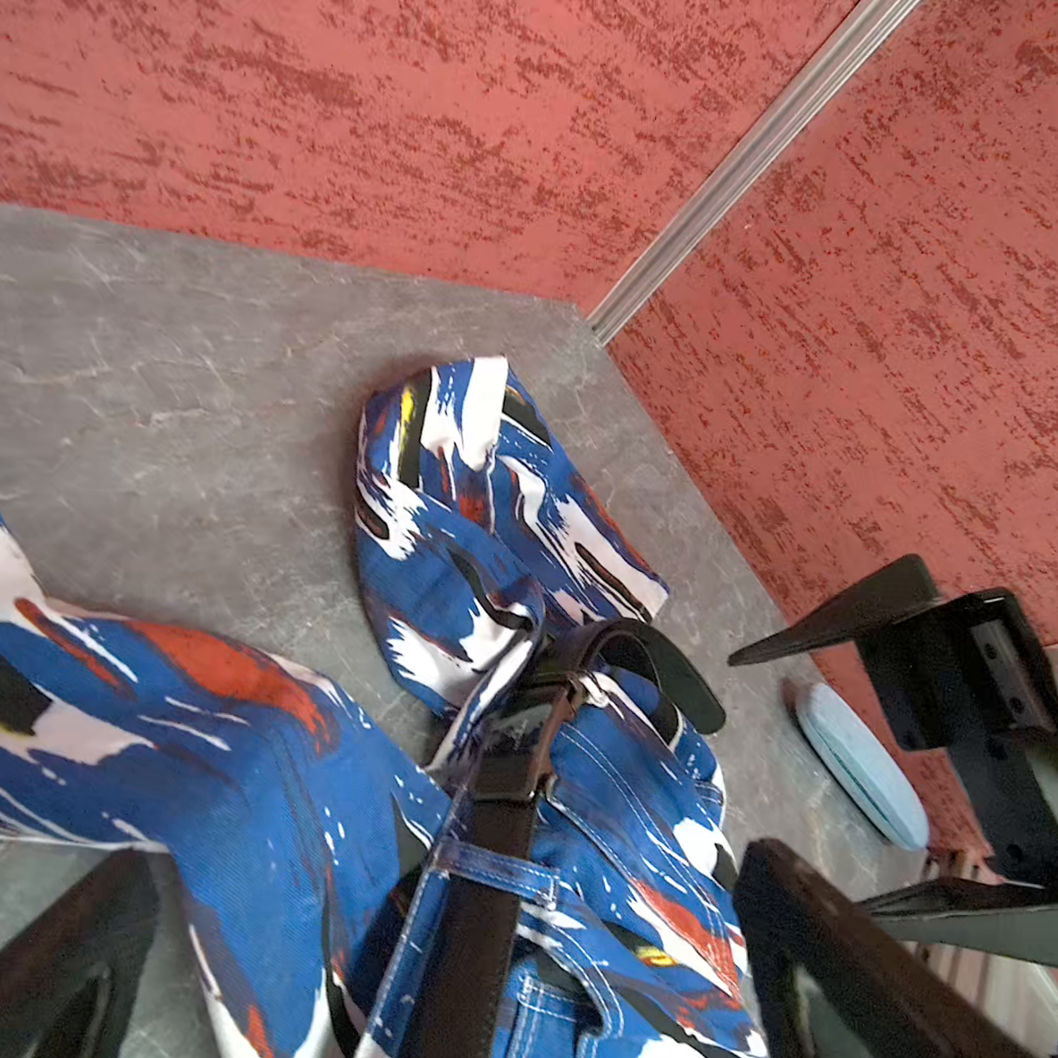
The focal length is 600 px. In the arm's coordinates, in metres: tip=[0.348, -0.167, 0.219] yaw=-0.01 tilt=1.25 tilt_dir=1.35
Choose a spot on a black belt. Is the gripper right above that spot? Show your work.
Black belt: at (449, 1037)
Spot straight below the gripper: (195, 982)
Gap right in the image ≈ 0.102 m
Gap up in the image ≈ -0.009 m
Image right, in the arm's axes = (cos(yaw), sin(yaw)) = (cos(-0.01), sin(-0.01)) = (1.000, -0.010)
Image up, in the arm's axes = (-sin(yaw), cos(yaw)) = (0.010, 1.000)
Move = gap right * image right + gap up * image up = 0.102 * (1.000, -0.010) + (-0.009) * (0.010, 1.000) = (0.102, -0.010) m
Target = tip + move = (0.348, -0.167) + (0.102, -0.010) = (0.450, -0.177) m
Distance to move = sqrt(0.102^2 + (-0.010)^2) = 0.102 m
Lined up (within 0.02 m)? 0.102 >= 0.02, so no
